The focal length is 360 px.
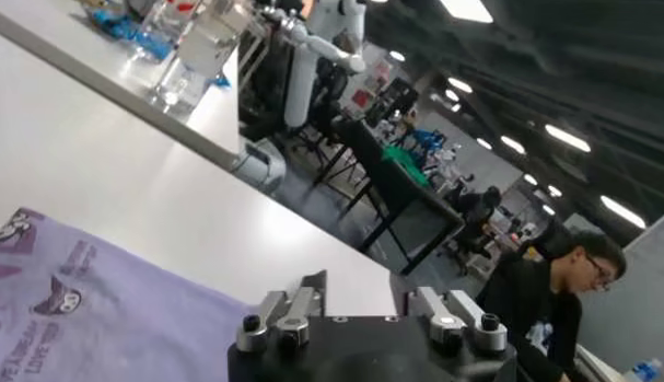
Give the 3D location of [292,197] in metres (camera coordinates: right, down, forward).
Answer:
(-0.310, 0.053, 2.864)

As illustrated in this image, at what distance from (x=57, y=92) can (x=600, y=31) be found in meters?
6.203

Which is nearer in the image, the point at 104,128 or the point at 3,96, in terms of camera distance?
the point at 3,96

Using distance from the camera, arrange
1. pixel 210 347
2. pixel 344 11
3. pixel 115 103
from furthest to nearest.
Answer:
pixel 344 11, pixel 115 103, pixel 210 347

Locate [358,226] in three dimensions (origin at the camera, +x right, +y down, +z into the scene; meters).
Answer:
(0.252, 0.335, 3.443)

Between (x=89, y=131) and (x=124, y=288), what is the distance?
201 millimetres

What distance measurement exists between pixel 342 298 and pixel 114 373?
296 millimetres

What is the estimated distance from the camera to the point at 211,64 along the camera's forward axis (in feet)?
1.846

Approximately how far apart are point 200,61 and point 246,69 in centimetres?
347.4

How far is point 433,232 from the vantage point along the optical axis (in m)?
2.646

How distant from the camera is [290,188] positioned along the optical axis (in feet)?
9.746

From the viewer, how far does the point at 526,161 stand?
6523 mm

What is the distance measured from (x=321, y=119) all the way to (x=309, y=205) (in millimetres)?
1216

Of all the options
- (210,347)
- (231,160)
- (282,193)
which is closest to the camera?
(210,347)

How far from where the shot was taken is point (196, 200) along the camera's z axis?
0.414m

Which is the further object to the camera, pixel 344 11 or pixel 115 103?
pixel 344 11

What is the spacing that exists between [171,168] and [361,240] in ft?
9.370

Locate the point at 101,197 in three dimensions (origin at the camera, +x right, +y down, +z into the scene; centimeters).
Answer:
(-20.1, 0.6, 31.5)

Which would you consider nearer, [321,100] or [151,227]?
[151,227]

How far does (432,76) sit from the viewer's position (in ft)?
23.246

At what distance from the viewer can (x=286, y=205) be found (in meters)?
2.661

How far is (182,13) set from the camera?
0.651m

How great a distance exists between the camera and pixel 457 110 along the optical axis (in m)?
6.875
